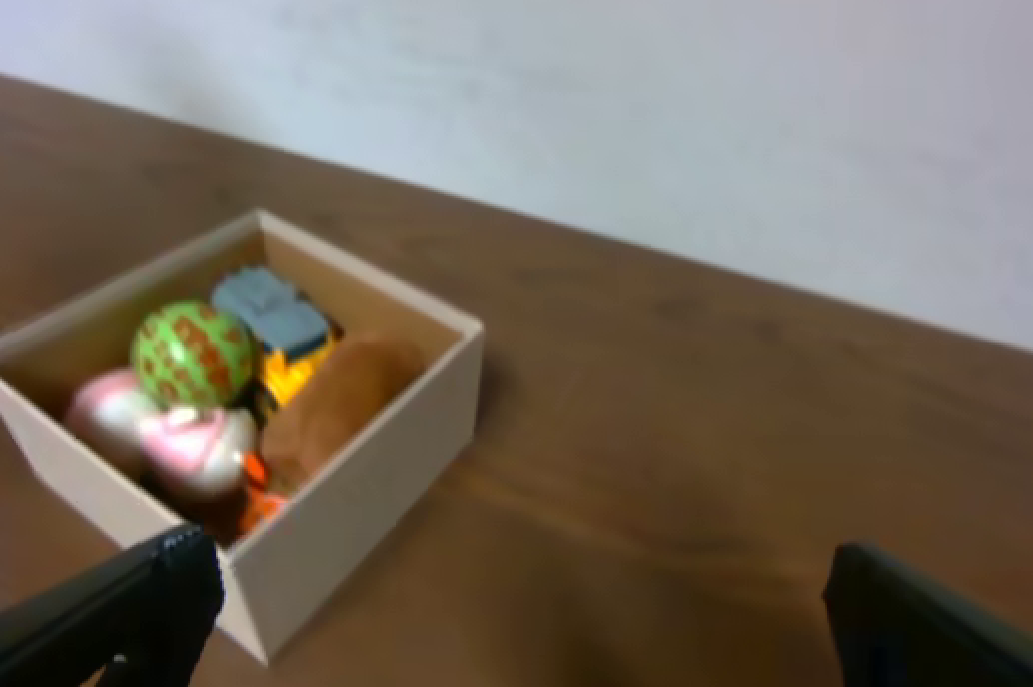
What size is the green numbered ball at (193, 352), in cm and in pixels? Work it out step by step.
Real span: about 5.9 cm
Opposite edges: (193, 302), (193, 406)
Apparent span = 406 - 302 = 104 px
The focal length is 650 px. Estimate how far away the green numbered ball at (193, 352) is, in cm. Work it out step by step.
Depth = focal length * real span / apparent span = 650 * 5.9 / 104 = 36.9 cm
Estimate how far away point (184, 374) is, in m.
0.357
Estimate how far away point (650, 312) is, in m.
0.573
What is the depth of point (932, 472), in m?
0.473
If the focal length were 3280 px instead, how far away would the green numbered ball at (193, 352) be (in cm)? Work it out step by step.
Depth = focal length * real span / apparent span = 3280 * 5.9 / 104 = 186.1 cm
